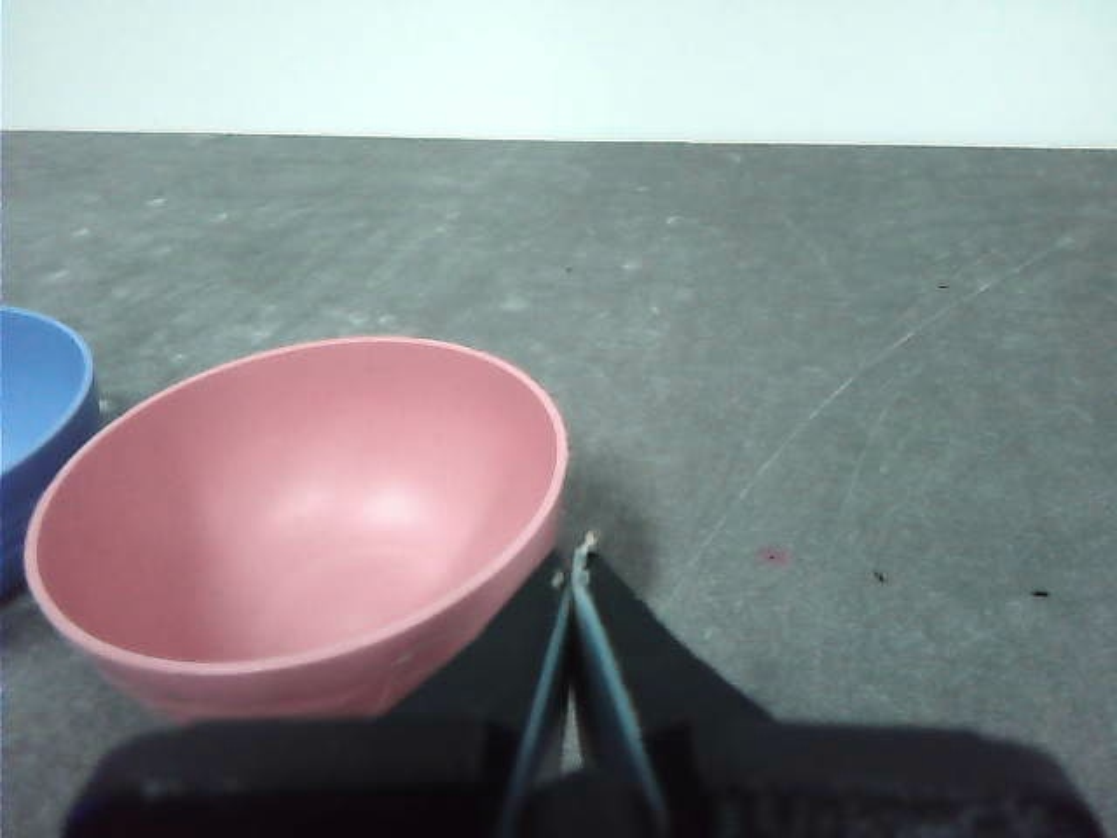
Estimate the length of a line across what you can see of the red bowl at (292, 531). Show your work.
True size ≈ 13.8 cm
Opposite edges: (29, 536), (556, 518)
Size in the image = √((556 − 29)² + (536 − 518)²) = 527 px
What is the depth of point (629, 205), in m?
0.600
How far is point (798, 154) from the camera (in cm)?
68.7
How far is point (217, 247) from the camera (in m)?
0.560
